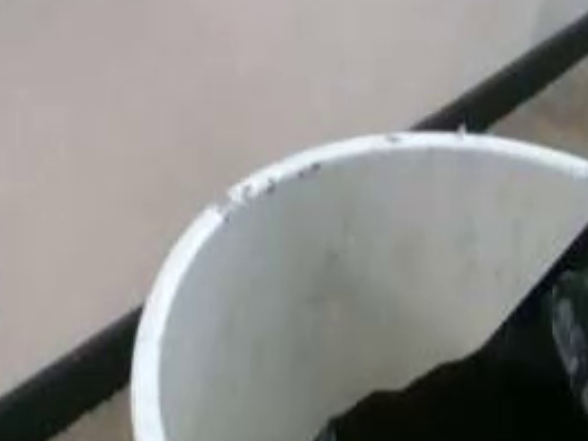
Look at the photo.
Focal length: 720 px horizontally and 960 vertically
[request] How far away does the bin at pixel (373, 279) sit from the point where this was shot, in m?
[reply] about 0.379 metres
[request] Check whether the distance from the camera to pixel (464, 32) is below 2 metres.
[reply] yes
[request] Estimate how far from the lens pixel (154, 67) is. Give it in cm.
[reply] about 55.0 centimetres
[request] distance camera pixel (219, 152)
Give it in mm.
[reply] about 639 millimetres
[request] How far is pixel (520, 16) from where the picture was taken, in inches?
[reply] about 36.0 inches
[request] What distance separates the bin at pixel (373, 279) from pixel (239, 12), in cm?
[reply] about 27.2 centimetres
